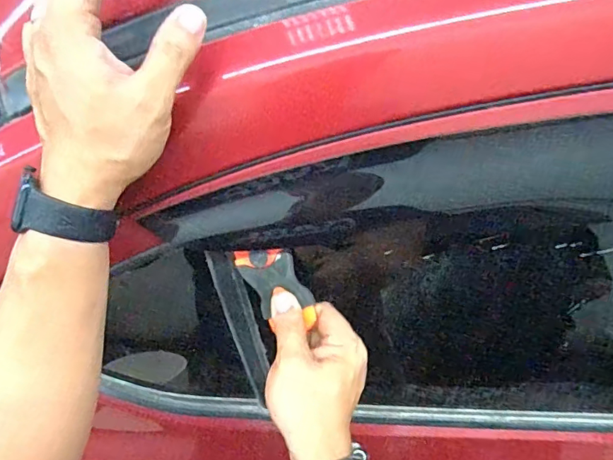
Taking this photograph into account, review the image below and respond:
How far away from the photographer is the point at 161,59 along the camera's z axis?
0.272 m

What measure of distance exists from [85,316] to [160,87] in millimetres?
155

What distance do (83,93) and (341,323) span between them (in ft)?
0.788

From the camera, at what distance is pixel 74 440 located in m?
0.309

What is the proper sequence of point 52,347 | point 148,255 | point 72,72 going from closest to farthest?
point 72,72 → point 52,347 → point 148,255

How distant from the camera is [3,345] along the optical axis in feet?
0.912

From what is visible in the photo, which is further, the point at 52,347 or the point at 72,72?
the point at 52,347

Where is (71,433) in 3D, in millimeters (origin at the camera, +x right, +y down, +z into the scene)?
(-166, 144, 305)

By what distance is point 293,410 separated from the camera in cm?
33.4

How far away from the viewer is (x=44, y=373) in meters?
0.286

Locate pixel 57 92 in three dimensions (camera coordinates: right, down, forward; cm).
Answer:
(-14.1, -7.6, 26.7)

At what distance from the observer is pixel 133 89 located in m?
0.269

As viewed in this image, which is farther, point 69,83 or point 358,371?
point 358,371

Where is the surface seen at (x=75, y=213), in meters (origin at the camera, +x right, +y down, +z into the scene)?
(-0.149, -0.010, 0.295)

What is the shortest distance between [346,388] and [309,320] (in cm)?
6.4

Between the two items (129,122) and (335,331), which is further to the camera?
(335,331)

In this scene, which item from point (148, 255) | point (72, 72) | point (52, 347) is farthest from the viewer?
point (148, 255)

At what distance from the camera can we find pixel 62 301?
0.949ft

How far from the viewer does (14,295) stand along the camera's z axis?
0.277 meters

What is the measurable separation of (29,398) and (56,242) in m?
0.103

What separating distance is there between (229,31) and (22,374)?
0.258 metres

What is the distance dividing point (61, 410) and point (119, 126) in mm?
191

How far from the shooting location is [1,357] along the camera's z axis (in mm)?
278
